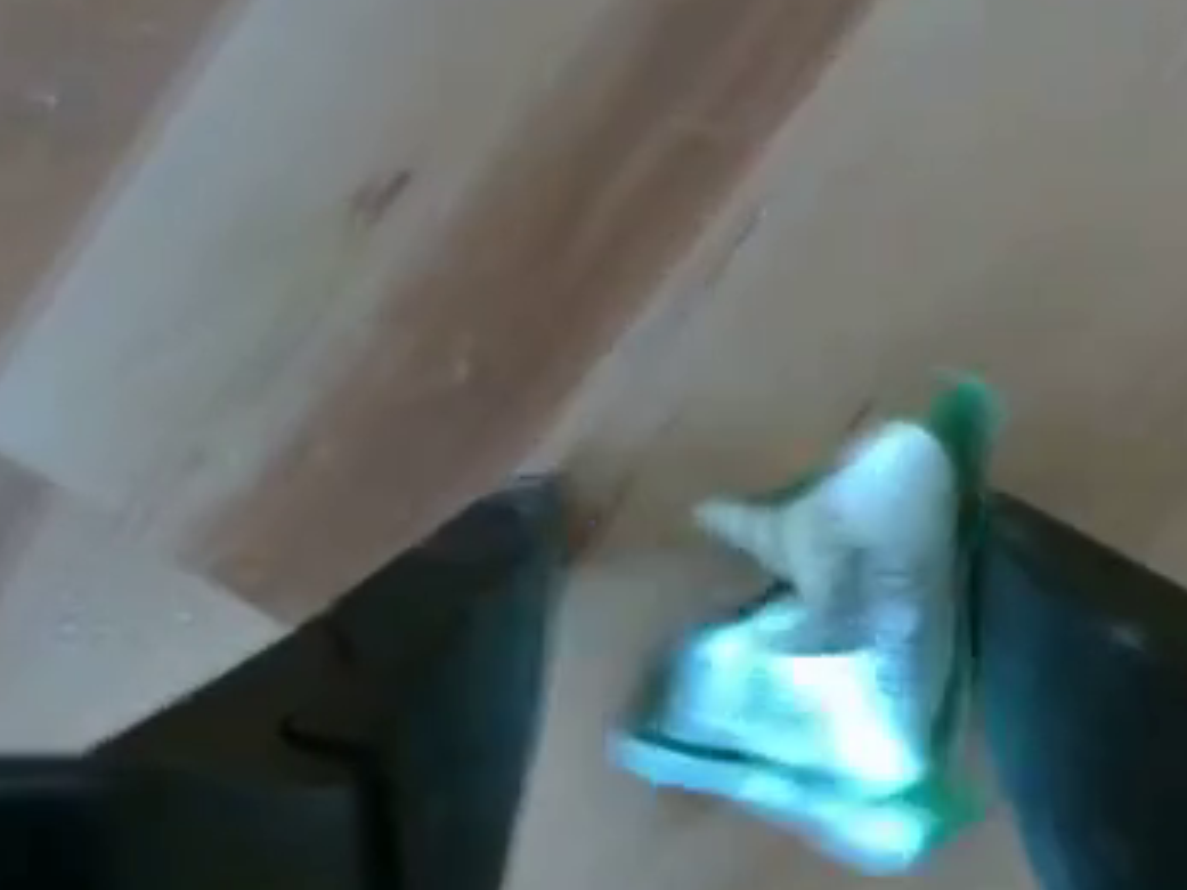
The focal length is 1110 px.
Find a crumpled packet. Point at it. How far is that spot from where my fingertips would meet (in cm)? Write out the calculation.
Where the fingertips would meet: pixel (766, 547), depth ≈ 11.0 cm
Crumpled packet: pixel (812, 669), depth ≈ 10.3 cm
Ahead = object depth - fingertip depth = 10.3 - 11.0 = -0.7 cm
Right of the fingertips ≈ 0.4 cm
Down from the fingertips ≈ 1.0 cm
Total distance = √(ahead² + right² + down²) = √((-0.7)² + 0.4² + 1.0²) = 1.3 cm
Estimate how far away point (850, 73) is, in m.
0.101
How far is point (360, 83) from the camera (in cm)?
9.6
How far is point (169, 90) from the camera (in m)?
0.095
